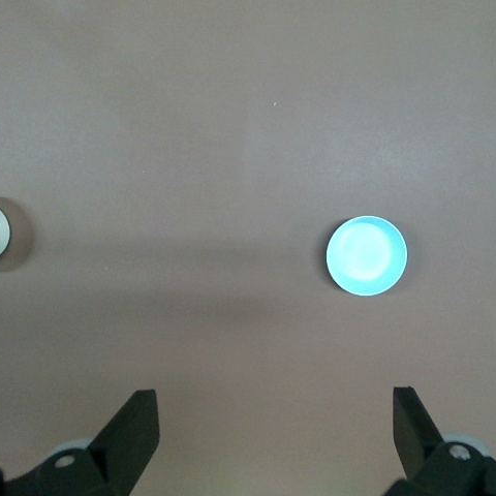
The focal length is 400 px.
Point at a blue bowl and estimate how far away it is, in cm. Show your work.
Position in the image: (367, 250)
Opposite edges: (366, 216), (366, 296)
Span in pixels = 296 - 216 = 80 px
True span ≈ 12.4 cm
Depth = focal length · true span / span in pixels = 400 · 12.4 / 80 = 62.0 cm
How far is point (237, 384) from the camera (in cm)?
66.7
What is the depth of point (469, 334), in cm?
65.4
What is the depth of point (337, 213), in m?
0.629
